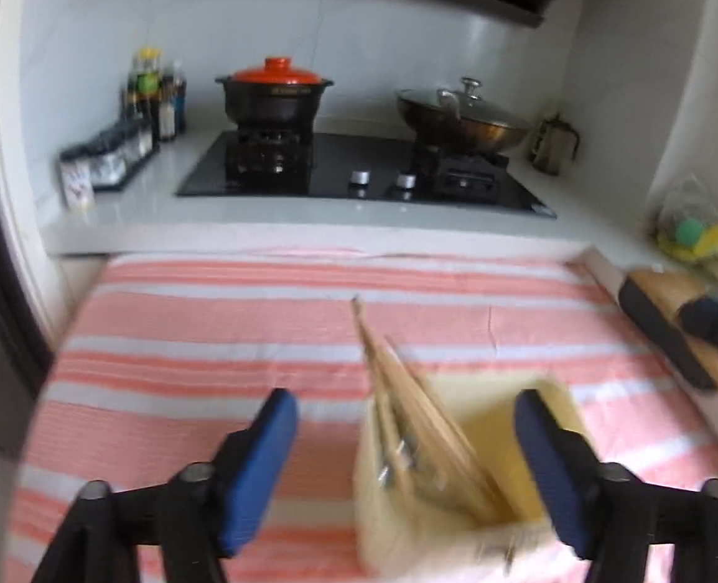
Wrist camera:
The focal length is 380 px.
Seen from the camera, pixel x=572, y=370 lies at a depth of 44.8cm.
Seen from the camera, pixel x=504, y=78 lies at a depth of 97.2cm.
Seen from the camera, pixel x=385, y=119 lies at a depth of 102.6cm.
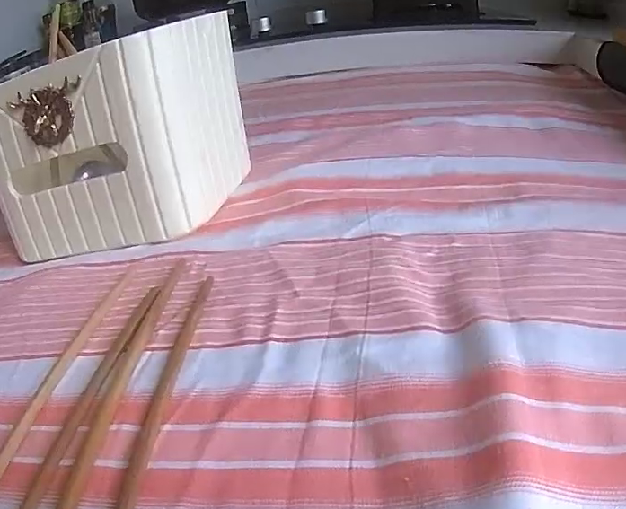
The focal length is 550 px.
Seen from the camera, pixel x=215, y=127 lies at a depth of 34.8cm.
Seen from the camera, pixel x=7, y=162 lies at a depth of 31.8cm.
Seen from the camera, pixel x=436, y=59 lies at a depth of 70.9cm.
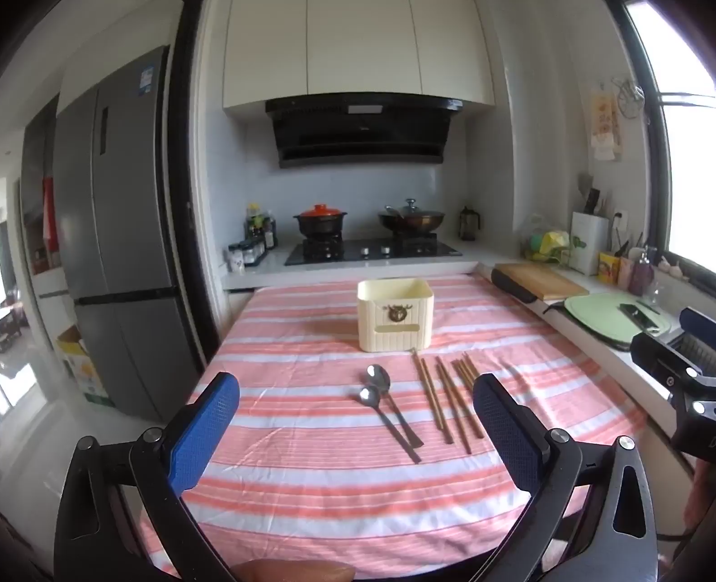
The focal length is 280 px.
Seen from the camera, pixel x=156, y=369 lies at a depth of 104.3cm.
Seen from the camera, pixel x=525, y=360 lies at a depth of 51.8cm.
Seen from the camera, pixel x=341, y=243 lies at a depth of 129.0cm.
